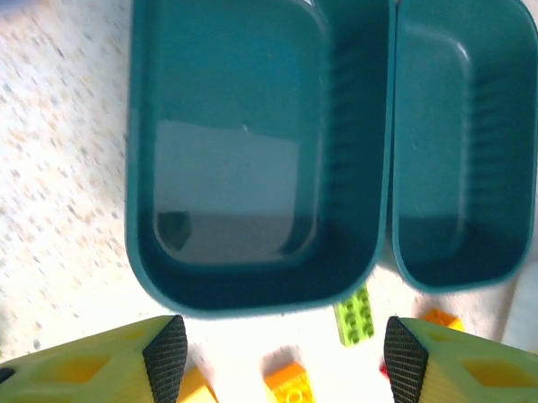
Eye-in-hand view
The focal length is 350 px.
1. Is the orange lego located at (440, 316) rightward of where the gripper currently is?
Yes
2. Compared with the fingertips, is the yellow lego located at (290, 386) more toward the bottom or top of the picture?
The yellow lego located at (290, 386) is nearer the bottom of the picture than the fingertips.
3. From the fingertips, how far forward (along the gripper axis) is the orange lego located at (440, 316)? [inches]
7.5 in in the pointing direction.
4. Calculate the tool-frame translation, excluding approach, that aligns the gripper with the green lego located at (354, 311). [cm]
To center the green lego located at (354, 311) on the tool axis, the gripper moves 6.0 cm right and 14.8 cm down.
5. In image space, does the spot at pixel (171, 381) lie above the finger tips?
No.
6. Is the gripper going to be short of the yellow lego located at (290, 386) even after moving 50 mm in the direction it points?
Yes
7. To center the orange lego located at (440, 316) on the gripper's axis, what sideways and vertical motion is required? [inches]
It's 6.0 in right and 7.1 in down in the gripper's frame.
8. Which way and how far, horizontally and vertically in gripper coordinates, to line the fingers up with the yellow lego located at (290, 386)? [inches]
It's 0.2 in right and 6.8 in down.
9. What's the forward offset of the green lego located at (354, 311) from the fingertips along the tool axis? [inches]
Approx. 6.4 in.
